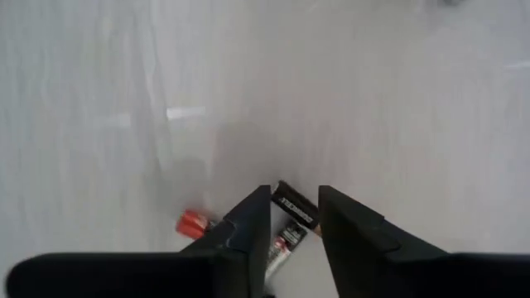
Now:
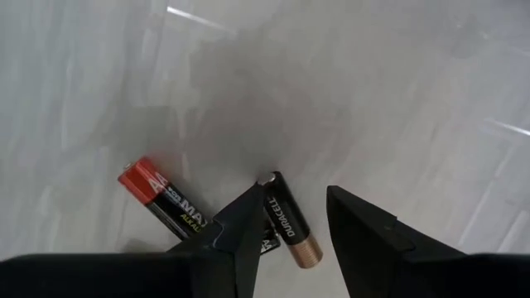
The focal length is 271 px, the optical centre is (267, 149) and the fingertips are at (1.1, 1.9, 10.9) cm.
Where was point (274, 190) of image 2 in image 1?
[282, 193]
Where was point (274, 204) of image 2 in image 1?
[286, 201]
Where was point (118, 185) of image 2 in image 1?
[174, 232]
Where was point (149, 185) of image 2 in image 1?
[197, 224]
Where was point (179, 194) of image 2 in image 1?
[214, 222]
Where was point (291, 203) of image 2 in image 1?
[300, 198]
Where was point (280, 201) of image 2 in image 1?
[290, 199]
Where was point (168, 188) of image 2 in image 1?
[209, 221]
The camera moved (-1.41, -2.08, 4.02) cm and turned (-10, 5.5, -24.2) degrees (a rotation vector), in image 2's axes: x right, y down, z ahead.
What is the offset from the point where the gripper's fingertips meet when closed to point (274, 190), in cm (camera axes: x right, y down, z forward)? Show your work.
In image 1: (282, 193)
Lens distortion: small
Without the rotation = (282, 193) rotated by (10, -5.5, 24.2) degrees = (247, 144)
Shift in y = 144 - 190 = -46 px
Pixels from centre = 144 - 149 = -5 px
Depth = (focal length × move down - pixels from centre × move ahead) / shift = (271 × (-2.08) - (-5) × 4.02) / (-46) = (-563.68 - (-20.1)) / (-46) = -543.58 / (-46) = 11.8 cm
Right of the camera = (x - centre x) × depth / focal length = (274 - 267) × 11.8 / 271 = 0.3 cm
Down from the camera = (y - centre y) × depth / focal length = (190 - 149) × 11.8 / 271 = 1.8 cm
Offset = (right, down, depth) - fingertips = (0.3, 1.8, 11.8) - (1.1, 1.9, 10.9) = (-0.8, -0.1, 0.9) cm
Between the fingers? maybe
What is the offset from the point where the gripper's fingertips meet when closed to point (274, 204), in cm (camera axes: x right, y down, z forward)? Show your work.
In image 1: (286, 201)
Lens distortion: small
Without the rotation = (286, 201) rotated by (10, -5.5, 24.2) degrees = (248, 152)
Shift in y = 152 - 204 = -52 px
Pixels from centre = 152 - 149 = 3 px
Depth = (focal length × move down - pixels from centre × move ahead) / shift = (271 × (-2.08) - 3 × 4.02) / (-52) = (-563.68 - 12.06) / (-52) = -575.74 / (-52) = 11.1 cm
Right of the camera = (x - centre x) × depth / focal length = (274 - 267) × 11.1 / 271 = 0.3 cm
Down from the camera = (y - centre y) × depth / focal length = (204 - 149) × 11.1 / 271 = 2.3 cm
Offset = (right, down, depth) - fingertips = (0.3, 2.3, 11.1) - (1.1, 1.9, 10.9) = (-0.8, 0.4, 0.2) cm
Between the fingers? yes
